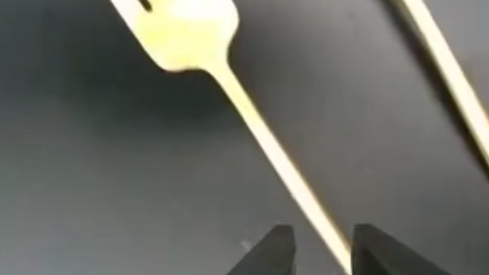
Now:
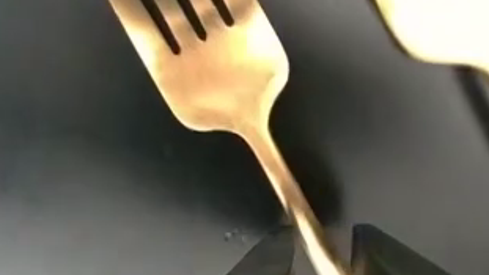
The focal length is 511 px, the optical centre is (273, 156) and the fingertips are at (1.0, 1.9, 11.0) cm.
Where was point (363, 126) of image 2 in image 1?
[304, 50]
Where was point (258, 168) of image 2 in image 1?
[225, 97]
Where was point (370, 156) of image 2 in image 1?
[312, 76]
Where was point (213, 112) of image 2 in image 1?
[183, 55]
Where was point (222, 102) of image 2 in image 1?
[190, 47]
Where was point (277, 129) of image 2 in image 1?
[235, 64]
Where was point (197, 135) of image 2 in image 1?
[172, 75]
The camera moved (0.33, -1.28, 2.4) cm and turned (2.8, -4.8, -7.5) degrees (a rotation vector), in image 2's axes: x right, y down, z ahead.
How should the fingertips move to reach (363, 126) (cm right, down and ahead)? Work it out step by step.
Same point in image 1: (304, 50)
Lens distortion: small
Without the rotation = (304, 50) rotated by (-2.8, 4.8, 7.5) degrees = (359, 83)
Disparity in y = 83 - 126 = -43 px
Pixels from centre = 83 - 156 = -73 px
Depth = (focal length × move down - pixels from centre × move ahead) / disparity = (511 × (-1.28) - (-73) × 2.4) / (-43) = (-654.08 - (-175.2)) / (-43) = -478.88 / (-43) = 11.1 cm
Right of the camera = (x - centre x) × depth / focal length = (363 - 273) × 11.1 / 511 = 2.0 cm
Down from the camera = (y - centre y) × depth / focal length = (126 - 156) × 11.1 / 511 = -0.7 cm
From the fingertips = (right, down, depth) - fingertips = (2.0, -0.7, 11.1) - (1.0, 1.9, 11.0) = (1.0, -2.6, 0.1) cm
Between the fingers? no
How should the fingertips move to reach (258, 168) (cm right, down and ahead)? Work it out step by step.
Same point in image 1: (225, 97)
Lens distortion: small
Without the rotation = (225, 97) rotated by (-2.8, 4.8, 7.5) degrees = (274, 119)
Disparity in y = 119 - 168 = -49 px
Pixels from centre = 119 - 156 = -37 px
Depth = (focal length × move down - pixels from centre × move ahead) / disparity = (511 × (-1.28) - (-37) × 2.4) / (-49) = (-654.08 - (-88.8)) / (-49) = -565.28 / (-49) = 11.5 cm
Right of the camera = (x - centre x) × depth / focal length = (258 - 273) × 11.5 / 511 = -0.3 cm
Down from the camera = (y - centre y) × depth / focal length = (168 - 156) × 11.5 / 511 = 0.3 cm
From the fingertips = (right, down, depth) - fingertips = (-0.3, 0.3, 11.5) - (1.0, 1.9, 11.0) = (-1.3, -1.6, 0.5) cm
Between the fingers? maybe
